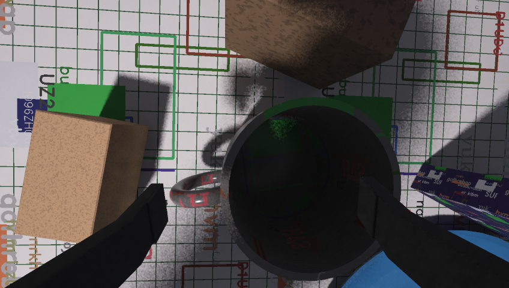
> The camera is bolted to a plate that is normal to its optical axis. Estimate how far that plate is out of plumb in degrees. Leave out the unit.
84
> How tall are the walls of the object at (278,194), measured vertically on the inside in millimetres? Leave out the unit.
116
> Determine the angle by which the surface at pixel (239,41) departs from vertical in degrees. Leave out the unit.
0
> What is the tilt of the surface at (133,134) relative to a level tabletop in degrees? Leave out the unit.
90
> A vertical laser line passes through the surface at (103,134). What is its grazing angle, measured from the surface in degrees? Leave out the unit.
90
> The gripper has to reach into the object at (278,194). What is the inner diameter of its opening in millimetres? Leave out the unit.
87
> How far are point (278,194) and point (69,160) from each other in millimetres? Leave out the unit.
166
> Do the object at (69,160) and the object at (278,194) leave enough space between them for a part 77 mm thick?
No
